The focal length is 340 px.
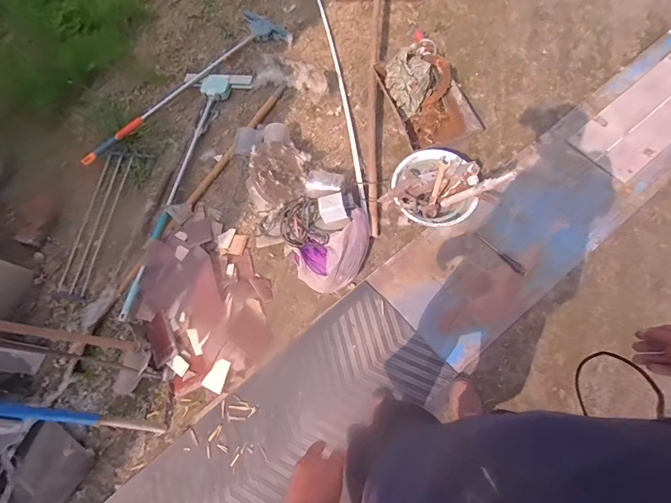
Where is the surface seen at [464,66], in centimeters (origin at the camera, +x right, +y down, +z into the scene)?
(58.5, -84.2, 156.7)

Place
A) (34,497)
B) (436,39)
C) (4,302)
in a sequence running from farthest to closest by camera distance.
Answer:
(436,39) → (4,302) → (34,497)

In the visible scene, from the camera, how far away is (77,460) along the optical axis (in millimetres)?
1227

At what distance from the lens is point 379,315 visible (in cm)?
133.5

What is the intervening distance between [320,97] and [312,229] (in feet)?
2.352

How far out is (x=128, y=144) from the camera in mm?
1632

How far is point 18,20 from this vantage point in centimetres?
162.1

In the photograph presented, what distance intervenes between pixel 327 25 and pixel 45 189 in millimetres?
1631

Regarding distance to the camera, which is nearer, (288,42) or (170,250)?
(170,250)

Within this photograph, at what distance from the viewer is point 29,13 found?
1621 millimetres

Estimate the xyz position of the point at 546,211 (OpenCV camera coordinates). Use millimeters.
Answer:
(818, -153, 1338)

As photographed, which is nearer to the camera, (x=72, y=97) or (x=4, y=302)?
(x=4, y=302)

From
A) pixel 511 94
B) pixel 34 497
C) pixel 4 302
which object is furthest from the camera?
pixel 511 94

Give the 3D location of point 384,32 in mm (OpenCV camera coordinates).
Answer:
(270, -1217, 1913)

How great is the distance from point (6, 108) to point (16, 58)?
0.235m

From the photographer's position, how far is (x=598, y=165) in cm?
138.2

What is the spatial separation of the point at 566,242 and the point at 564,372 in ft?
1.567

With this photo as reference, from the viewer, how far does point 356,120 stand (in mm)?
1663

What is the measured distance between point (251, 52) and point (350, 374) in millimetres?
1617

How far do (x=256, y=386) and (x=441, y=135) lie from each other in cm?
129.3

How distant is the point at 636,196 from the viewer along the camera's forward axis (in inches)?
52.45

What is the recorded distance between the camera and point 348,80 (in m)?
1.717

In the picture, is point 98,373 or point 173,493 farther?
point 98,373
